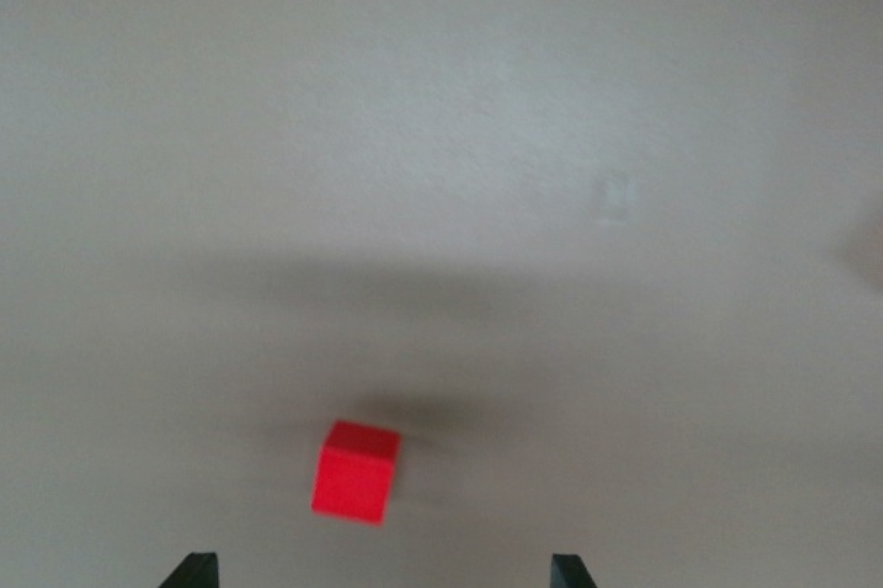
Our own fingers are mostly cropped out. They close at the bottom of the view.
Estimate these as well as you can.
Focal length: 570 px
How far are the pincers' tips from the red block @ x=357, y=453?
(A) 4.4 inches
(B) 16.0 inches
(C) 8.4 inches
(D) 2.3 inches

C

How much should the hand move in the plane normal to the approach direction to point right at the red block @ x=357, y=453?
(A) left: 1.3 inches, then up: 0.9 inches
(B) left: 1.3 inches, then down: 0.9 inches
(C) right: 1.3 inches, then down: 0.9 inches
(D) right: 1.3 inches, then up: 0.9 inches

B

